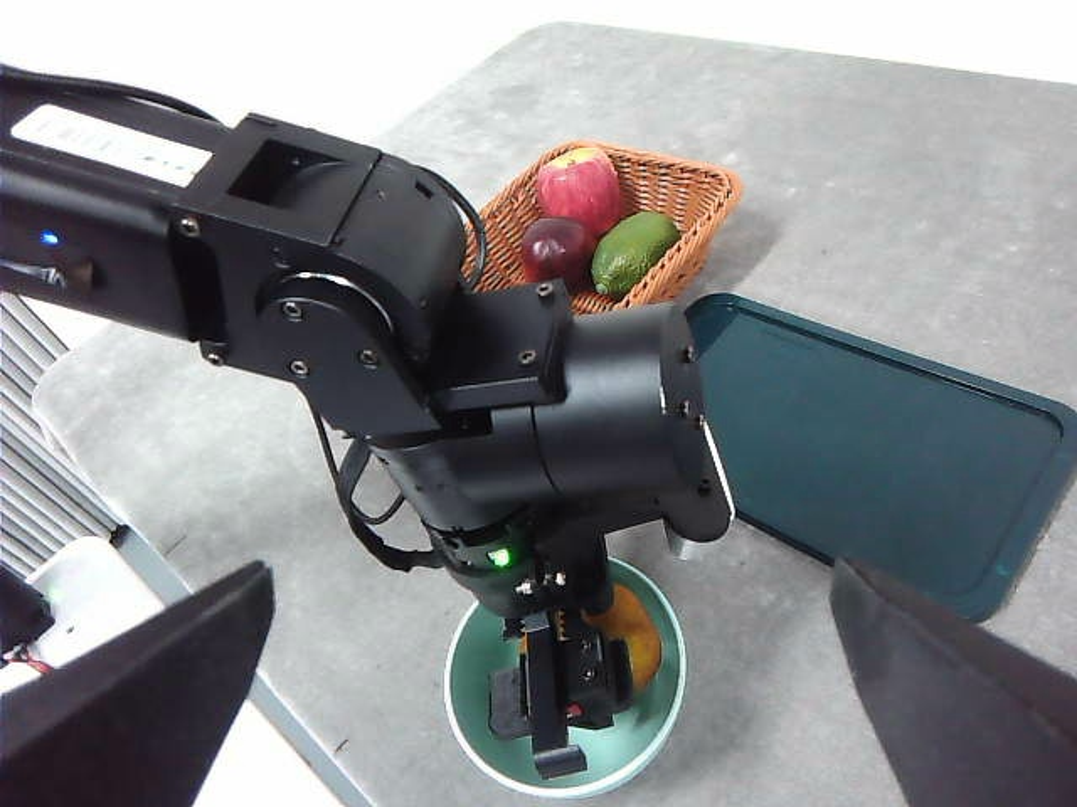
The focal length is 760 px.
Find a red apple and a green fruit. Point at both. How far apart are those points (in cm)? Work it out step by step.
Red apple: pixel (578, 185), depth ≈ 60.7 cm
Green fruit: pixel (641, 239), depth ≈ 56.2 cm
Offset in the image plane ≈ 7.0 cm
Depth offset = 60.7 - 56.2 = 4.5 cm
Distance = √(offset in the image plane² + depth offset²) = √(7.0² + 4.5²) = 8.3 cm
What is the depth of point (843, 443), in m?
0.472
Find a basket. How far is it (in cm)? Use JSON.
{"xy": [697, 194], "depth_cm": 60.4}
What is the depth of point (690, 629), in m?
0.422
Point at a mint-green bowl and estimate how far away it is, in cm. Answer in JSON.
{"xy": [618, 752], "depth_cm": 36.7}
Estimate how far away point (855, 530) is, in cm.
43.3
